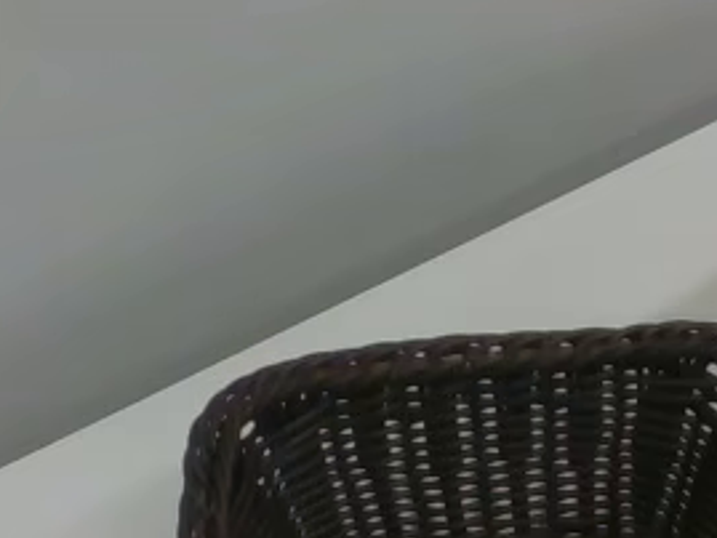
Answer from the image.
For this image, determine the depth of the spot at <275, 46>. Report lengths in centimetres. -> 67.8 cm
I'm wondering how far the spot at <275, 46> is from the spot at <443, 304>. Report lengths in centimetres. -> 13.3 cm
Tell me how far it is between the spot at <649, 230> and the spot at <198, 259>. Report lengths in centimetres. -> 20.2 cm
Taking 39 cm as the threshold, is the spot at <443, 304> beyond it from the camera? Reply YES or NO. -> YES
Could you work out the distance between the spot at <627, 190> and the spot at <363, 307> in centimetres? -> 13.7 cm
